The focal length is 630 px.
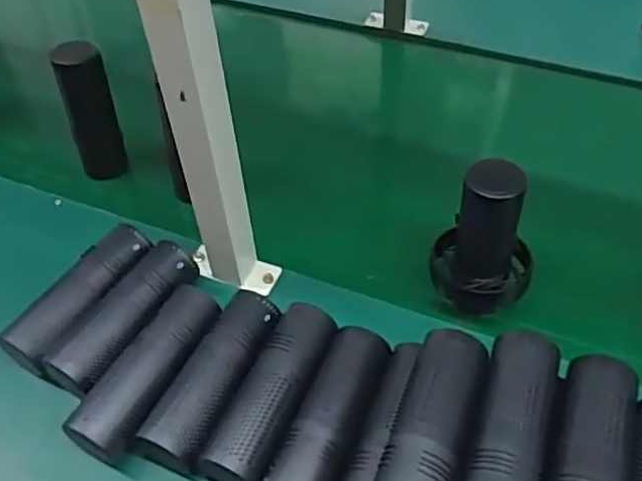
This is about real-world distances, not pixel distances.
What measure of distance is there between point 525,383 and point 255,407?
219 mm

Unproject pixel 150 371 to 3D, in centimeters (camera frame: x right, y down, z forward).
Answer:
(-15.1, 11.6, 56.6)

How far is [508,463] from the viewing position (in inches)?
17.11

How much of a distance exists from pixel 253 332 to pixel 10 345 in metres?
0.22

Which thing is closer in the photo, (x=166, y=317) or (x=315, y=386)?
(x=315, y=386)

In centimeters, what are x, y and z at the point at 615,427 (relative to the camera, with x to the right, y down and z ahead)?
(21.4, 13.6, 45.7)

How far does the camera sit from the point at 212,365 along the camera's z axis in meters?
0.56

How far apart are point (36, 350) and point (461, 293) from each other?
40.3 centimetres

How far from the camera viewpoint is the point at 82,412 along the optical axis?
0.54 metres

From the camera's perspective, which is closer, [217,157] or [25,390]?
[217,157]

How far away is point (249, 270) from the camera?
68.2 cm

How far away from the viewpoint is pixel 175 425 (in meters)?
0.52

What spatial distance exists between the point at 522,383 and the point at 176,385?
0.29 m

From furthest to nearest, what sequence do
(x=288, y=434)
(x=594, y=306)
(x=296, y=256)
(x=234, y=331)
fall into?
(x=296, y=256), (x=594, y=306), (x=234, y=331), (x=288, y=434)

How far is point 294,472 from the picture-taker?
1.629 feet

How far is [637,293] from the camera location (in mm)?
684

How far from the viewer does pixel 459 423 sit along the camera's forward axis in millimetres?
489

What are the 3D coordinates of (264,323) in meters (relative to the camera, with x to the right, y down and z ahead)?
(-0.052, 0.077, 0.593)

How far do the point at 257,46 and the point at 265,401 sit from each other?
900 mm

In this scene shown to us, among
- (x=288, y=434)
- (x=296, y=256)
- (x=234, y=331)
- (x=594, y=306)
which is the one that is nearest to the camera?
(x=288, y=434)

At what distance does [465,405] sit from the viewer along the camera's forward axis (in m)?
0.49

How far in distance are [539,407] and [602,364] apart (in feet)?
0.21

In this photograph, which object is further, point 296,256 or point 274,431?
point 296,256
